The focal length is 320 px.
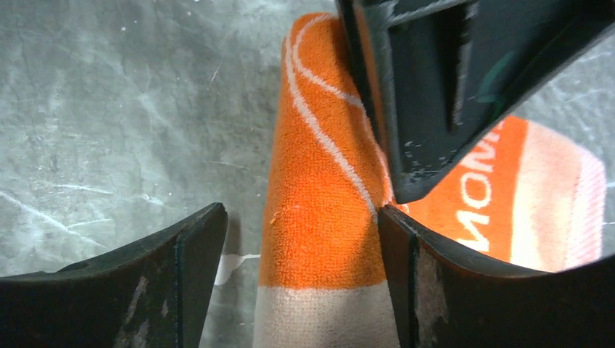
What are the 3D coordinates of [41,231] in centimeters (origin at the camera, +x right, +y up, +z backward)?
(-12.3, -2.7, -14.0)

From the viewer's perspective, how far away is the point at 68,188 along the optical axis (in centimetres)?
14.6

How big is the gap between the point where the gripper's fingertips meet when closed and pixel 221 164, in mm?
55

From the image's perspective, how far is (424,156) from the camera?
0.371 feet

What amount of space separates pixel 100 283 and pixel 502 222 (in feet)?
0.724

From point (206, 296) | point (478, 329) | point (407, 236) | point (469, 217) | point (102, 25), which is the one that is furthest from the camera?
point (469, 217)

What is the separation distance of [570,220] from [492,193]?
6.0cm

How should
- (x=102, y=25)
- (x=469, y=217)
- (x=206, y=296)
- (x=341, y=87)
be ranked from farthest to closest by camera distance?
(x=469, y=217) > (x=102, y=25) > (x=341, y=87) > (x=206, y=296)

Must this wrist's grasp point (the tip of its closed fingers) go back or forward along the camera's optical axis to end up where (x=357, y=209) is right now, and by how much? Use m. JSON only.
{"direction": "back", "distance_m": 0.019}

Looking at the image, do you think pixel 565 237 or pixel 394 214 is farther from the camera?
pixel 565 237

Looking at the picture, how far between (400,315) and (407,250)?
0.090 feet

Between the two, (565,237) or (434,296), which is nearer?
(434,296)

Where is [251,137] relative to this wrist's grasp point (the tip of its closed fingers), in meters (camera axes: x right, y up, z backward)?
(-0.030, 0.039, -0.031)

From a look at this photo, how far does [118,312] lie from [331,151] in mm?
91

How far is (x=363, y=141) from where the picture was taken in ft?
0.459

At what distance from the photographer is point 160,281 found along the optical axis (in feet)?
0.286

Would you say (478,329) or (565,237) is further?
(565,237)

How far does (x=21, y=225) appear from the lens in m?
0.138

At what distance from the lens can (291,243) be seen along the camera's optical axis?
0.401ft

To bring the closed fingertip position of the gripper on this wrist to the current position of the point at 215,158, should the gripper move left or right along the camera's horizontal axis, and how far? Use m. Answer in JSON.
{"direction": "left", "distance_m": 0.048}

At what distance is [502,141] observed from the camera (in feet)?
0.693

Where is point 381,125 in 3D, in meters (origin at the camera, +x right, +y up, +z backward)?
(0.022, 0.015, -0.102)

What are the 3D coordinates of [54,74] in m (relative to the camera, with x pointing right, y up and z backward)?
(-0.127, 0.048, -0.152)

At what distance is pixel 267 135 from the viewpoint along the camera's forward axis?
0.604ft

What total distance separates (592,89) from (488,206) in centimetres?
21.3

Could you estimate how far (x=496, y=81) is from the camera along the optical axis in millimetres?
95
